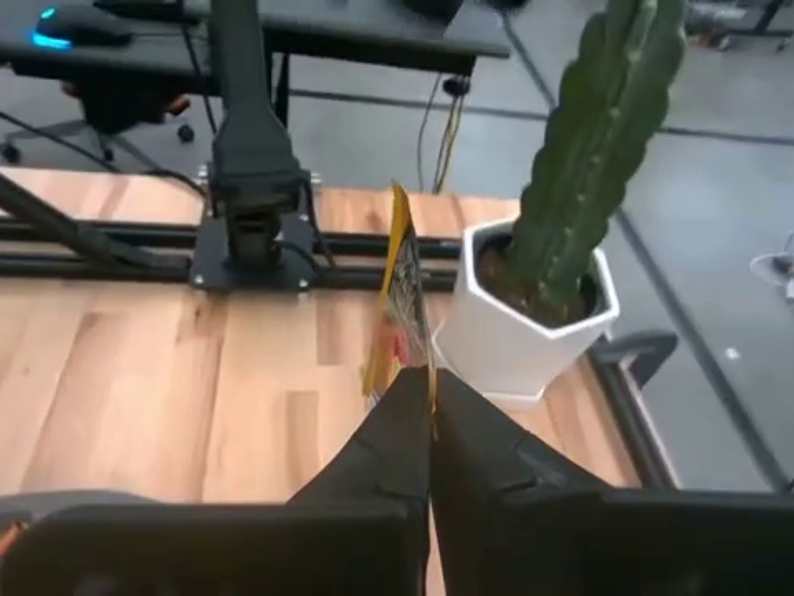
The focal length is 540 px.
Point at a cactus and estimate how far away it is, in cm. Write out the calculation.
Pixel: (606, 118)
Endpoints: (545, 138), (635, 169)
Apparent span = √((635 − 545)² + (169 − 138)²) = 95 px
Physical span ≈ 6.3 cm
Depth = focal length × physical span / apparent span = 540 × 6.3 / 95 = 35.8 cm
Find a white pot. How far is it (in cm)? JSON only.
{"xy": [507, 355], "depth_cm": 45.3}
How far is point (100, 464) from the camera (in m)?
0.432
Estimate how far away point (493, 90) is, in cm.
292.9
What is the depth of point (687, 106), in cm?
313.8
